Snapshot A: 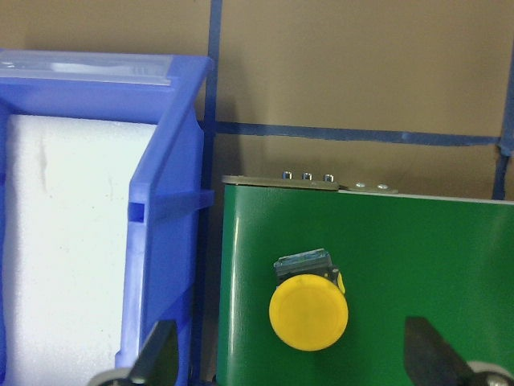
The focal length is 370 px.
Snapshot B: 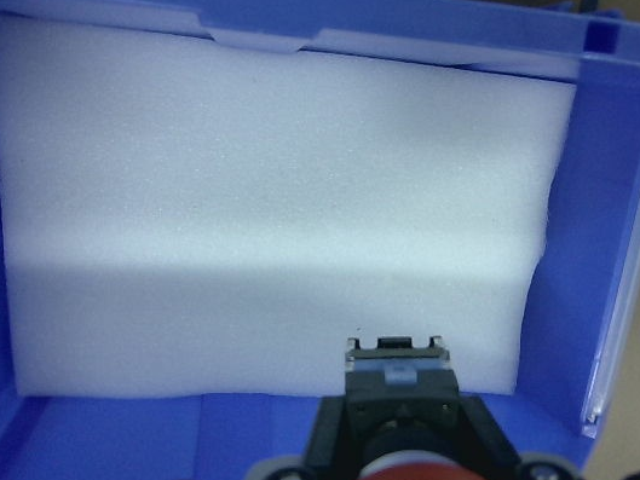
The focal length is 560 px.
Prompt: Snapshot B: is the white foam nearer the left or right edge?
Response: Left.

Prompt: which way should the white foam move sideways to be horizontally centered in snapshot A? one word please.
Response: Right.

